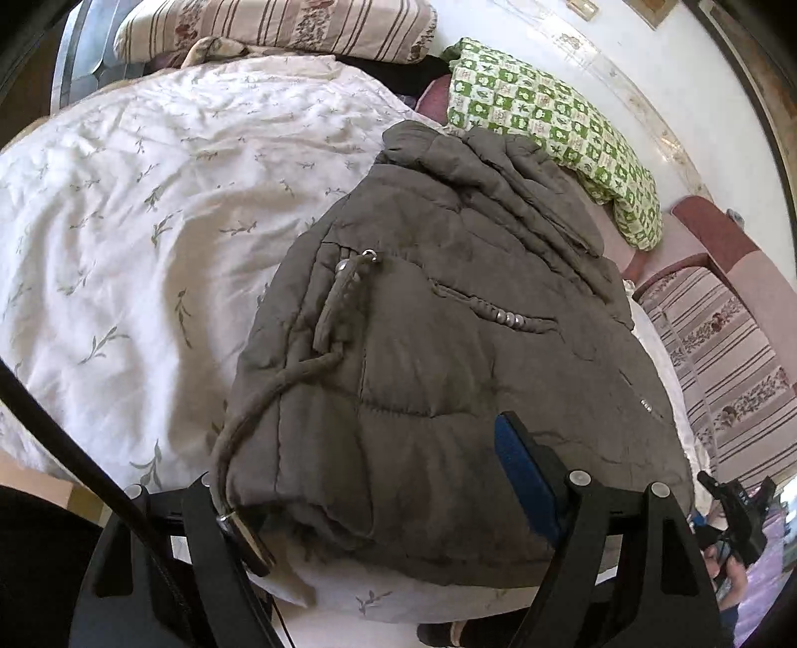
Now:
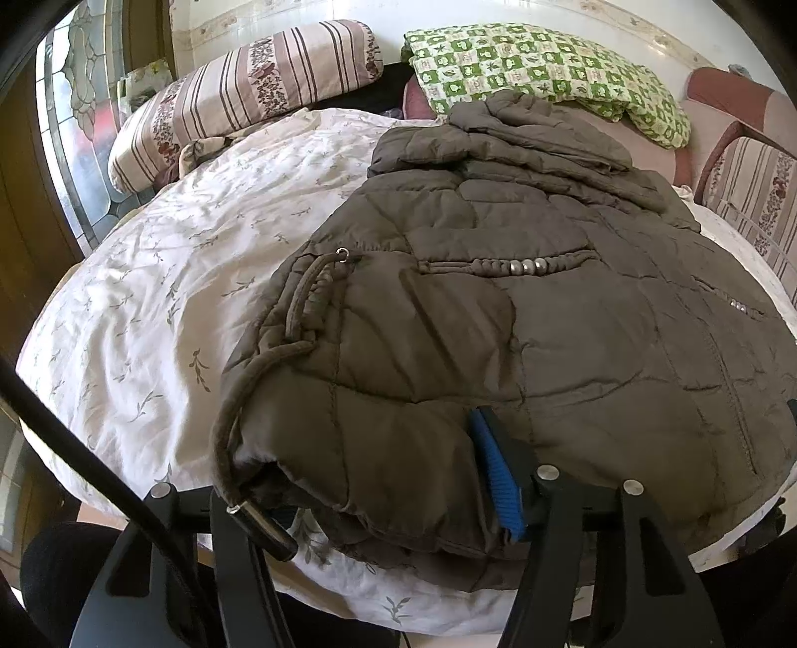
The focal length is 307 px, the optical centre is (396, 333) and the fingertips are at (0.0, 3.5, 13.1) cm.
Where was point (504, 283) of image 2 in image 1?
[490, 327]
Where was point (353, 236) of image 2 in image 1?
[375, 233]
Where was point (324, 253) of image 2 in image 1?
[349, 246]
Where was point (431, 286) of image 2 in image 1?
[438, 309]
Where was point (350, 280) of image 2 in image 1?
[373, 283]
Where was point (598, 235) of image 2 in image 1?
[560, 309]
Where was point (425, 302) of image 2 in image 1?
[433, 324]
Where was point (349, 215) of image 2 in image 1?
[375, 208]
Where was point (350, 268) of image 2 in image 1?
[372, 269]
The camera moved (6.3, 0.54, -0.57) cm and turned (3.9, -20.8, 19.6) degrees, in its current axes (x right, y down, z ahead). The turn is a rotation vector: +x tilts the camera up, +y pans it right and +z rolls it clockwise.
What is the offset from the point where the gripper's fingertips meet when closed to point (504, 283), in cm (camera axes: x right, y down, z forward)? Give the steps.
In image 1: (490, 327)
Lens distortion: small
With the camera's turn undone = (490, 327) rotated by (-3.9, 20.8, -19.6) degrees = (625, 289)
Disparity in x = 625 − 504 = 121 px
Pixels from centre = 625 − 396 = 229 px
Depth = (focal length × move right − pixels from centre × move ahead) ÷ disparity = (307 × 6.3 − 229 × (-0.57)) ÷ 121 = (1934.1 − (-130.53)) ÷ 121 = 2064.63 ÷ 121 = 17.1 cm
Right of the camera ≈ 6.3 cm
Down from the camera ≈ -2.9 cm
From the fingertips = (right, down, depth) − fingertips = (6.3, -2.9, 17.1) − (0.0, 3.5, 13.1) = (6.3, -6.4, 4.0) cm
Between the fingers? no
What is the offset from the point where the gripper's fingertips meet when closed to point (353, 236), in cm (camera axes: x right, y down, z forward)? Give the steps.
In image 1: (375, 233)
Lens distortion: small
With the camera's turn undone = (375, 233) rotated by (-3.9, 20.8, -19.6) degrees = (456, 247)
Disparity in x = 456 − 353 = 103 px
Pixels from centre = 456 − 396 = 60 px
Depth = (focal length × move right − pixels from centre × move ahead) ÷ disparity = (307 × 6.3 − 60 × (-0.57)) ÷ 103 = (1934.1 − (-34.2)) ÷ 103 = 1968.3 ÷ 103 = 19.1 cm
Right of the camera ≈ -2.8 cm
Down from the camera ≈ -6.3 cm
From the fingertips = (right, down, depth) − fingertips = (-2.8, -6.3, 19.1) − (0.0, 3.5, 13.1) = (-2.8, -9.8, 6.0) cm
Between the fingers? no
